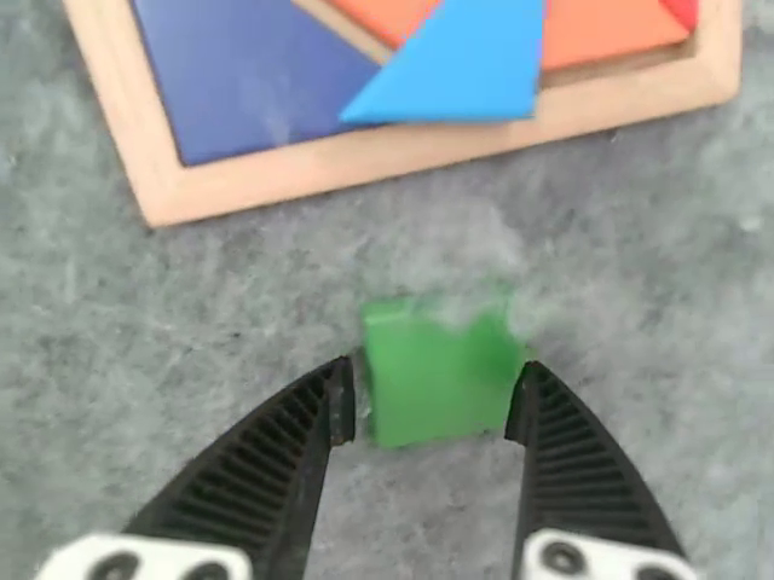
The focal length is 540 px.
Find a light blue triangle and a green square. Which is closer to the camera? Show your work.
Light blue triangle: at (466, 62), depth ≈ 9.3 cm
Green square: at (438, 369), depth ≈ 12.3 cm
Comparison: 9.3 < 12.3
Closer to the camera: light blue triangle
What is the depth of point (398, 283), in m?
0.123
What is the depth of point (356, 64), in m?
0.099
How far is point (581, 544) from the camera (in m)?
0.075
